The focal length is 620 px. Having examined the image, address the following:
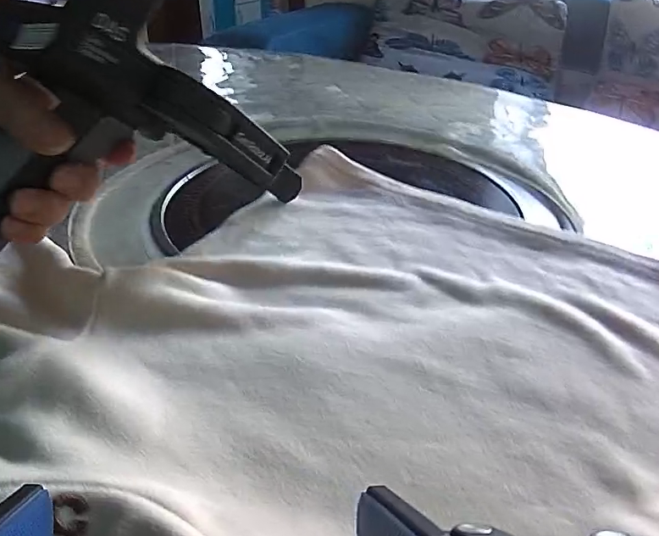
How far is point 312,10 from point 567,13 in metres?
0.796

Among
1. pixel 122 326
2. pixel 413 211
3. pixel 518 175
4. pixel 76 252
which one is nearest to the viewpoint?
pixel 122 326

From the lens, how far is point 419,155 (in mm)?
472

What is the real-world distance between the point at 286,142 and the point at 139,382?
1.001 ft

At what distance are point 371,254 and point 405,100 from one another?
0.311 metres

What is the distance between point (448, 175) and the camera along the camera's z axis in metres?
0.439

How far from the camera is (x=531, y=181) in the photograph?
17.20 inches

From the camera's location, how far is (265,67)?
2.335ft

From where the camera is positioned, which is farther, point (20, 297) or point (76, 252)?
point (76, 252)

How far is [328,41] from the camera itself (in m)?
1.797

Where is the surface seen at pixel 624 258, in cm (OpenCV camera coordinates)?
(16.9, -0.9, 33.1)

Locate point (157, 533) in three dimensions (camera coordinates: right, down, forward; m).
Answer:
(-0.046, 0.073, 0.157)

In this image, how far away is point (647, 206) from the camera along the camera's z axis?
1.358ft

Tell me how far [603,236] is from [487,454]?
0.216m

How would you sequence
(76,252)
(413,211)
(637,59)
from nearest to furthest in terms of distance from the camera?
1. (76,252)
2. (413,211)
3. (637,59)

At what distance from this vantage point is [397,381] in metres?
0.242

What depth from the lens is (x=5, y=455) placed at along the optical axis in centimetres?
18.4

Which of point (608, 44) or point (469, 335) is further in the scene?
point (608, 44)

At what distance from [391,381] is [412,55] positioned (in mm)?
1704

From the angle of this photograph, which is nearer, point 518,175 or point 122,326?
point 122,326

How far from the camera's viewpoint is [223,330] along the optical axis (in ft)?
0.874

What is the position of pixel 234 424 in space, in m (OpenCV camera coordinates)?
(-0.033, 0.055, 0.217)
